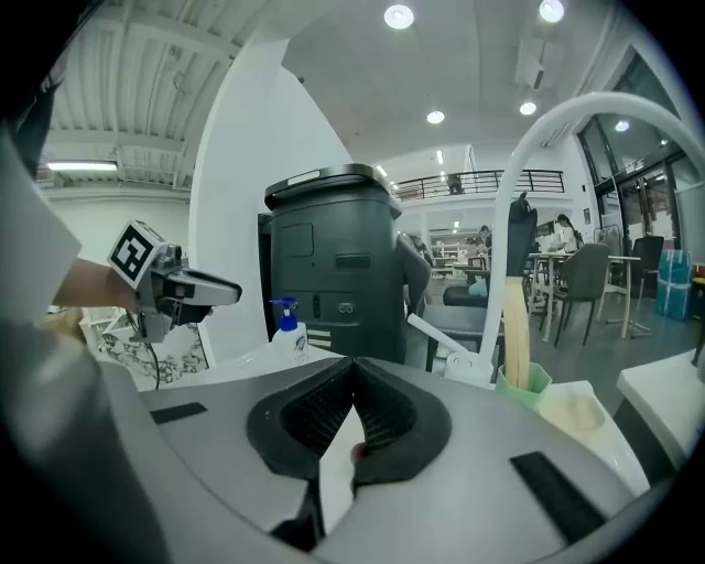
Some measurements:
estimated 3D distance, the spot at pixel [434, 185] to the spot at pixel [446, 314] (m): 5.85
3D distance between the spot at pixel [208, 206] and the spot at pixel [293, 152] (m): 1.77
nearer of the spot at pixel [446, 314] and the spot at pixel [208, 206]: spot at pixel [208, 206]
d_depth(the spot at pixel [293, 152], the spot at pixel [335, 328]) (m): 1.08
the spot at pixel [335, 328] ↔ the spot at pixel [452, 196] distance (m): 5.78
